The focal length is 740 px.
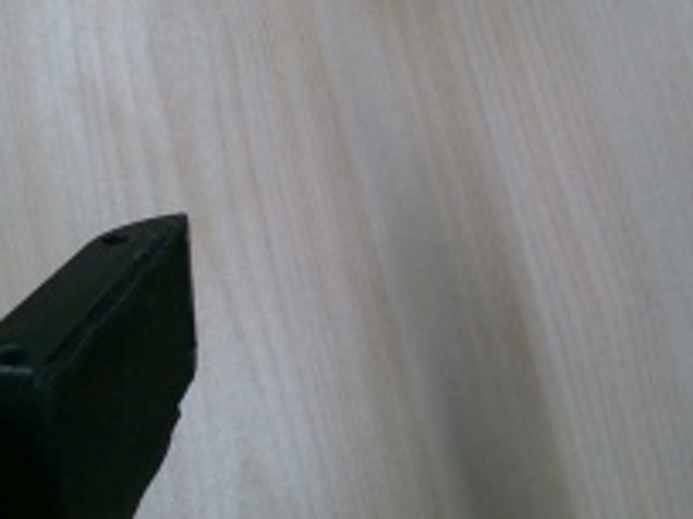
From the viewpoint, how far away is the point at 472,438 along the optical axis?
16.5cm

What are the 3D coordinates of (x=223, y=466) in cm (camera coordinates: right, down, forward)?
(-2.7, 4.6, 17.1)

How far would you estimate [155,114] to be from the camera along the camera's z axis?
0.579ft

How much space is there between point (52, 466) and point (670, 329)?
0.134 m

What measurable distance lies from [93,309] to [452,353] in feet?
0.341

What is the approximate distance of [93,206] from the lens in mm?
178

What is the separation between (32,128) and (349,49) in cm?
7.8

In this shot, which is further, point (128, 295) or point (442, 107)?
point (442, 107)

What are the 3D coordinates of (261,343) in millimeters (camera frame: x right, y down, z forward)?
(-19, 19, 171)

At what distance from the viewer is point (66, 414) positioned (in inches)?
2.68

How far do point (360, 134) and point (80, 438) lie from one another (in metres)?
0.112

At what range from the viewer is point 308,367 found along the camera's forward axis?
0.170 meters

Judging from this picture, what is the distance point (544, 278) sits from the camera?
16.4 cm

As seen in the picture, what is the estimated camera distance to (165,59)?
0.580 feet

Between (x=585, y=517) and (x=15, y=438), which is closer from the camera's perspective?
(x=15, y=438)

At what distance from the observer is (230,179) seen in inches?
6.83

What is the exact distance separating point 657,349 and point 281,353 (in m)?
0.083

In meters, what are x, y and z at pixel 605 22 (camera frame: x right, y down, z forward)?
(0.060, -0.055, 0.164)

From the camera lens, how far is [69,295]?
78 mm

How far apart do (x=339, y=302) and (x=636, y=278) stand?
0.218 ft

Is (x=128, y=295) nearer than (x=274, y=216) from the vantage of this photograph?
Yes
